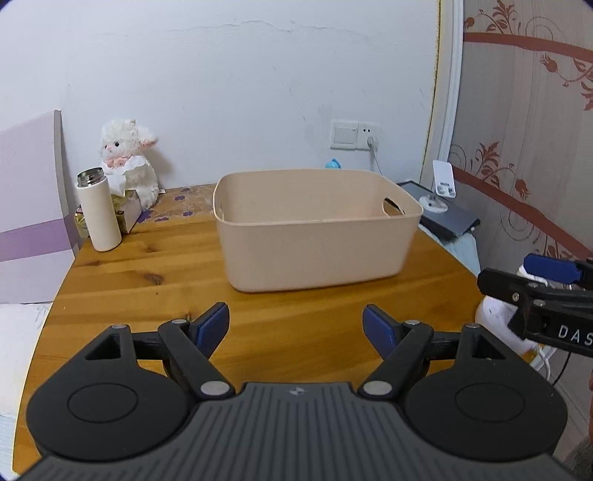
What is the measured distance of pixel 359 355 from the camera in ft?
0.988

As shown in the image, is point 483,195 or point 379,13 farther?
point 483,195

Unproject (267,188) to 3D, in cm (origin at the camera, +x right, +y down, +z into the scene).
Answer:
(-5.5, -9.4, 49.5)

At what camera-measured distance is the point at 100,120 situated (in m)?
0.545

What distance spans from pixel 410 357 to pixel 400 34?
959 mm

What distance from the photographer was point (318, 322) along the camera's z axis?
345 millimetres

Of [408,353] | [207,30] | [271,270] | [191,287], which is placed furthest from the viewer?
[207,30]

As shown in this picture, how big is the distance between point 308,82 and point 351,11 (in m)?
0.276

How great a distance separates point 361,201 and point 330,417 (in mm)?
515

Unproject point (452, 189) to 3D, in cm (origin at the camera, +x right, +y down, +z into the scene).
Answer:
(45.3, -14.9, 71.2)

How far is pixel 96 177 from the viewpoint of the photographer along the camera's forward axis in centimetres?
38.6

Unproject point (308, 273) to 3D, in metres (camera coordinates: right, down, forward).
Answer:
(0.014, 0.043, 0.368)

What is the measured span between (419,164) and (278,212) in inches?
27.70

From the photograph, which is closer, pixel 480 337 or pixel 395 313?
pixel 480 337

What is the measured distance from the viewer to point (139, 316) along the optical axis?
1.073ft

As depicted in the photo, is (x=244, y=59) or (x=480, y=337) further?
(x=244, y=59)

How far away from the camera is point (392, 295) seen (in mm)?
392

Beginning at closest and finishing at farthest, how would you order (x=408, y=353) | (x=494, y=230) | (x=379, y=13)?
(x=408, y=353) < (x=379, y=13) < (x=494, y=230)

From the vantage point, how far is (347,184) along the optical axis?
52.3 cm

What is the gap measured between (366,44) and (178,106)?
572 mm

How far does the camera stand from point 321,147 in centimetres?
80.6

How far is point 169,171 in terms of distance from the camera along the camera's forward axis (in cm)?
69.7

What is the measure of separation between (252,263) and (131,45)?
25.69 inches
